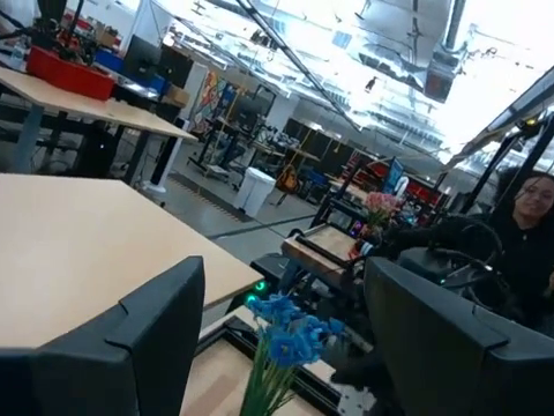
- How far back from the lens is pixel [148, 190] (metres)?
- 4.22m
- Which is at less depth: pixel [406, 316] or pixel [237, 172]?
- pixel [406, 316]
- Between pixel [377, 131] and pixel [72, 164], which is further from where the shot was taken?
- pixel [377, 131]
- What distance is pixel [67, 49] from the camera at (metres)?
- 2.95m
- how far apart pixel [72, 164] and pixel [148, 190]
[metres]
- 0.88m
- Pixel [429, 316] is how far from the camera (metres)?
- 0.08m
- Report the point-to-point distance between pixel [377, 131] and pixel [406, 316]. [metres]
- 5.60m
